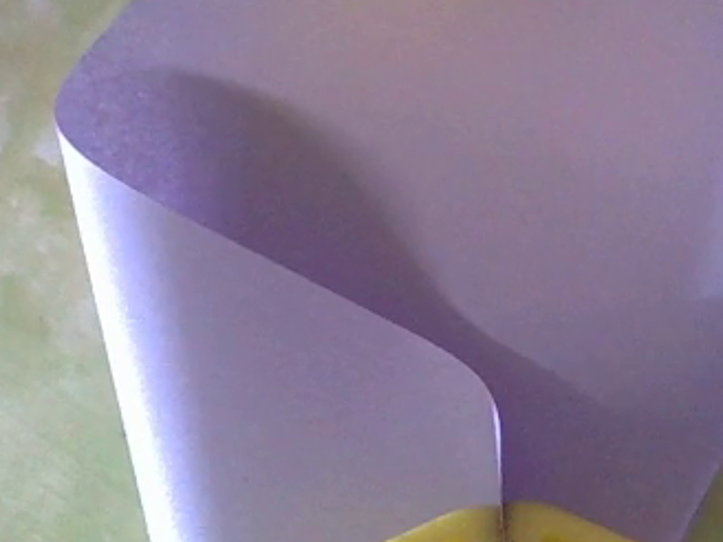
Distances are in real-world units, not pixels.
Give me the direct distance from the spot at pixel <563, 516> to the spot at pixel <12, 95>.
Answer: Roughly 10.7cm.
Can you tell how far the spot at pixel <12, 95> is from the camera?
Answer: Roughly 14.2cm.
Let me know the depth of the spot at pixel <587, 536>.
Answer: Roughly 8.1cm.
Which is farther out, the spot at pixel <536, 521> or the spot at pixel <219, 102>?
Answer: The spot at pixel <219, 102>.
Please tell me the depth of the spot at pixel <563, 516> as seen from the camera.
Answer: Roughly 8.5cm.
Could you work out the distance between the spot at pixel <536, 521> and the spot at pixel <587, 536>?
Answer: Roughly 0.6cm.
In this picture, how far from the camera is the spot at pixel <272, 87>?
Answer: Roughly 11.7cm.
